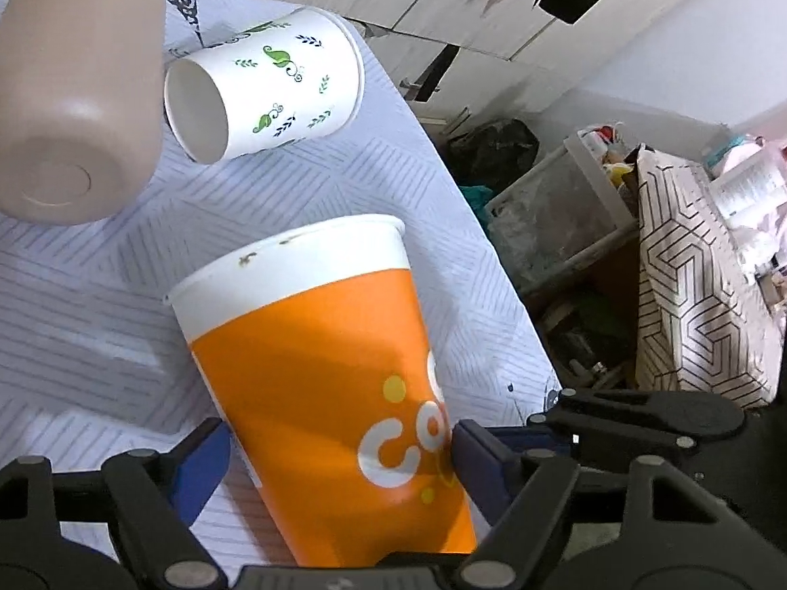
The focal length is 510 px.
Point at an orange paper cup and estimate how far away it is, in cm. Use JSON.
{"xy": [305, 333], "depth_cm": 13.8}
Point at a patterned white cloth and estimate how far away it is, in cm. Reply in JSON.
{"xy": [49, 346], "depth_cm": 16.1}
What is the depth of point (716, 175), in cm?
77.4
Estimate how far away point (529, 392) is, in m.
0.300
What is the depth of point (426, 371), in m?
0.152
